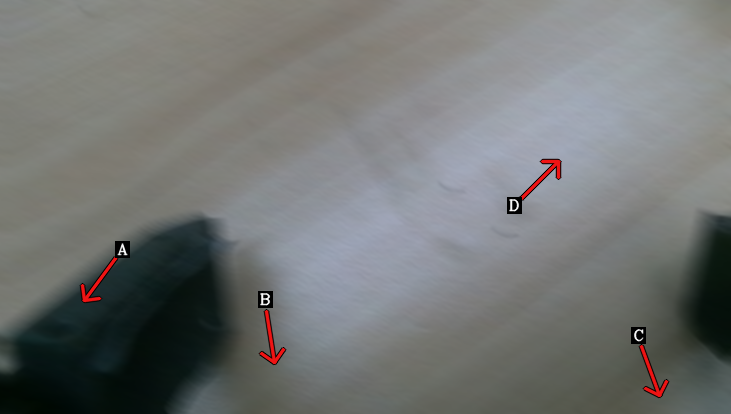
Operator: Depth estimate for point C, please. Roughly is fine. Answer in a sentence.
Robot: I'd say 88 millimetres.
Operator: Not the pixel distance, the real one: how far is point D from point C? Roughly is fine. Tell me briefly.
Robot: About 51 millimetres, straight-line.
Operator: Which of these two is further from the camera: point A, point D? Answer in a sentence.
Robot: That's point D.
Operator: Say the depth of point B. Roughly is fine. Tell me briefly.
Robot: 96 millimetres.
